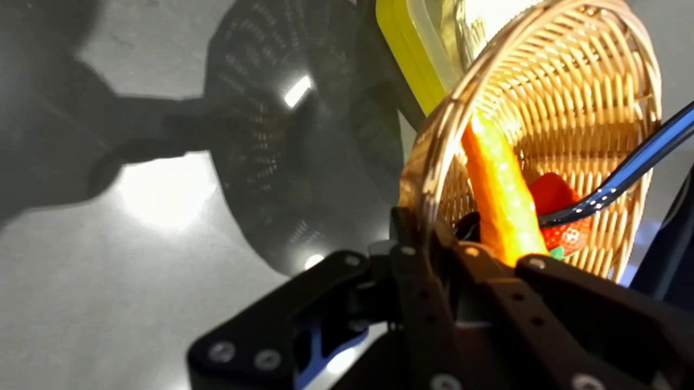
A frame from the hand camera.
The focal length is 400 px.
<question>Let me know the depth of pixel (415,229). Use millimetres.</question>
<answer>about 147 mm</answer>
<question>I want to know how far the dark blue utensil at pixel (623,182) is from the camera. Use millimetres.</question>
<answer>about 172 mm</answer>
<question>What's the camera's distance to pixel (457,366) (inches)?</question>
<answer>about 2.9 in</answer>
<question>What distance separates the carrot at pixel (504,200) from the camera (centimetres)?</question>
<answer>about 16.1 cm</answer>
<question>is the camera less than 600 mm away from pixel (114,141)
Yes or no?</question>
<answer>yes</answer>
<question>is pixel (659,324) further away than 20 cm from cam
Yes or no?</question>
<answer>no</answer>
